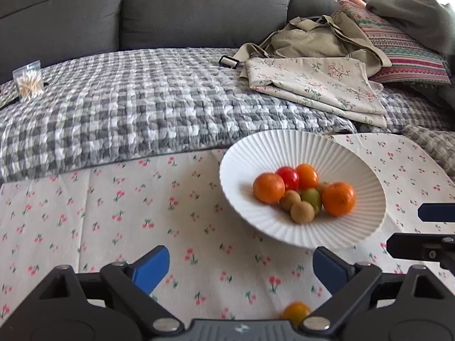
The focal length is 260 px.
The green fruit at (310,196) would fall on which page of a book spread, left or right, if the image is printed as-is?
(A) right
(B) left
A

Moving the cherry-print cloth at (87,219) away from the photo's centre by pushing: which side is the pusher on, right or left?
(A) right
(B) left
A

